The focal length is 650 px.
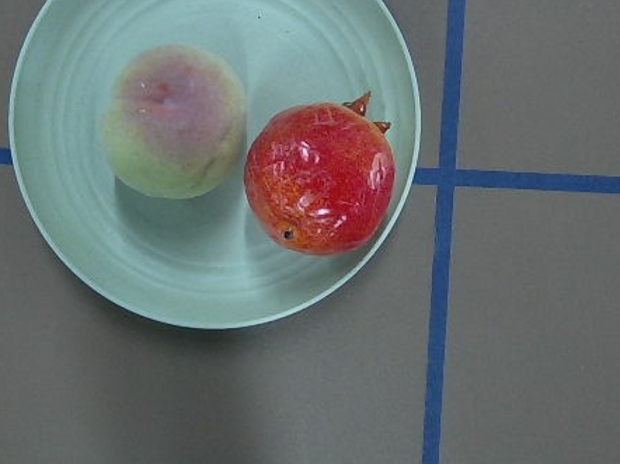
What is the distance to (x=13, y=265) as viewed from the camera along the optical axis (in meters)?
0.385

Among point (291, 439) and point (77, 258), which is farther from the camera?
point (291, 439)

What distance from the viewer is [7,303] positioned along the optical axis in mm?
387

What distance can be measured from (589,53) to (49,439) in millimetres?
401

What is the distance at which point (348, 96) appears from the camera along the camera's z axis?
38.1 centimetres

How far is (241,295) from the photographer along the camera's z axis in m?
0.378

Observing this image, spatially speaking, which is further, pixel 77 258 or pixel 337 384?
pixel 337 384

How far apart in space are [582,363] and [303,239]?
0.668 feet

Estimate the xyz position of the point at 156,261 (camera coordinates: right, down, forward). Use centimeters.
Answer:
(-9.1, 1.8, 37.9)

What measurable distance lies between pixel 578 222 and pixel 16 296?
0.343 m

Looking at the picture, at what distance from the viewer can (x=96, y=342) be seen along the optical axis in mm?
390

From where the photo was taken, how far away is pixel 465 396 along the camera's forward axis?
402mm

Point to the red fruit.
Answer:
[320, 178]

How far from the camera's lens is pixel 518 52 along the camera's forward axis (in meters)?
0.390

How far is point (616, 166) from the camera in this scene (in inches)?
15.62

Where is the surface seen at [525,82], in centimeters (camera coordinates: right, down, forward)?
(12.8, -9.0, 39.1)

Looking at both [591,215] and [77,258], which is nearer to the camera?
[77,258]

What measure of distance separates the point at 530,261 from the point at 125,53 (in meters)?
0.271
